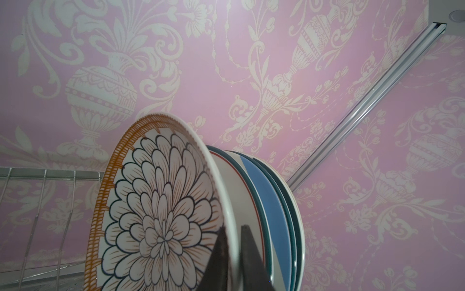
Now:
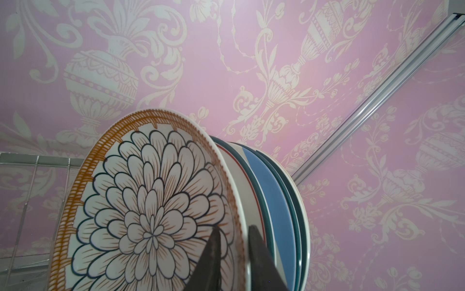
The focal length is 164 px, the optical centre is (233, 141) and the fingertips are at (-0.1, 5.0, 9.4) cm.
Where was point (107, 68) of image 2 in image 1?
[107, 83]
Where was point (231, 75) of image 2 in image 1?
[226, 85]
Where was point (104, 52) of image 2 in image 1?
[104, 68]
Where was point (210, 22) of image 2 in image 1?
[205, 37]
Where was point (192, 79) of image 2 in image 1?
[189, 90]
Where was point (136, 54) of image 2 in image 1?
[135, 68]
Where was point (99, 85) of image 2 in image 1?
[99, 98]
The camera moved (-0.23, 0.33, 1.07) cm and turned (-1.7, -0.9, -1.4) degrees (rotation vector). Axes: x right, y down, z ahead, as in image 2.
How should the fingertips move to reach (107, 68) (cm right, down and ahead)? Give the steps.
Match in image 1: (107, 83)
Lens distortion: small
Without the rotation = (107, 83) rotated by (1.7, 0.9, 1.4) degrees = (111, 75)
Parallax in y = 75 − 68 = 7 px, too small to triangulate
Depth by eye ≈ 22.4 cm
Right of the camera ≈ -17.3 cm
Down from the camera ≈ -9.4 cm
From the fingertips = (right, down, depth) − fingertips = (-17.3, -9.4, 22.4) − (-0.1, 5.0, 9.4) = (-17.2, -14.4, 13.0) cm
Would the fingertips close on that exact spot? no
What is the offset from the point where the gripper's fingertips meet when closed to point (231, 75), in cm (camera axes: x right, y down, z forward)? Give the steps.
Match in image 1: (226, 85)
Lens distortion: small
Without the rotation = (226, 85) rotated by (1.7, 0.9, 1.4) degrees = (230, 79)
Parallax in y = 79 − 75 = 4 px, too small to triangulate
Depth by eye ≈ 30.0 cm
Right of the camera ≈ -0.3 cm
Down from the camera ≈ -11.3 cm
From the fingertips = (right, down, depth) − fingertips = (-0.3, -11.3, 30.0) − (-0.1, 5.0, 9.4) = (-0.2, -16.3, 20.6) cm
Would the fingertips close on that exact spot? no
